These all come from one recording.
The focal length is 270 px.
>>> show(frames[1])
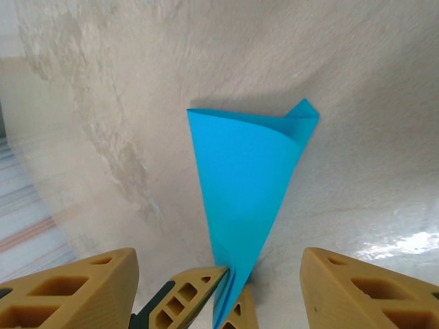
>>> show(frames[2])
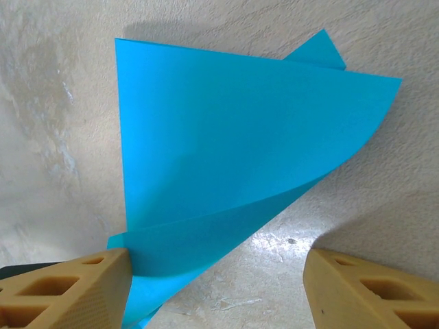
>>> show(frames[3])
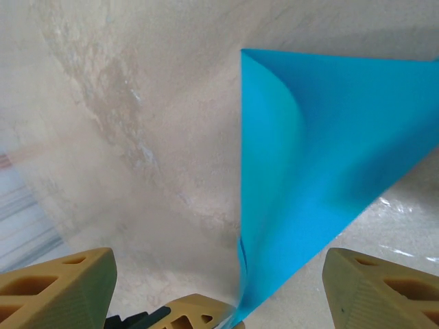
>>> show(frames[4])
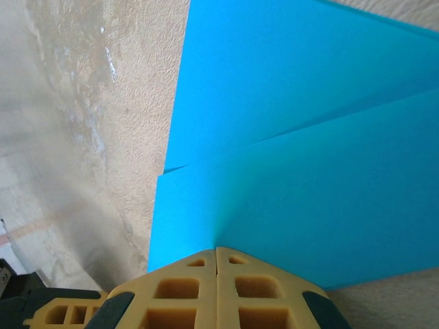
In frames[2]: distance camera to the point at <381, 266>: 7.6 cm
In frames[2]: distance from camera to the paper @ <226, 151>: 9.4 cm
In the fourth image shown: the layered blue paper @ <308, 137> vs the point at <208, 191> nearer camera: The layered blue paper @ <308, 137>
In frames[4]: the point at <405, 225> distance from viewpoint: 5.4 cm
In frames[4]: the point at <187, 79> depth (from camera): 7.8 cm
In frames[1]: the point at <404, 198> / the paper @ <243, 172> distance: 8.1 cm
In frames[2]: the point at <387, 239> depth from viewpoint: 7.6 cm
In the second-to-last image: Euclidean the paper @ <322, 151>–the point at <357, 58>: 3.4 cm
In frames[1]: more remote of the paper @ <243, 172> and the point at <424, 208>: The paper @ <243, 172>
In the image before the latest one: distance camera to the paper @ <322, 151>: 10.3 cm
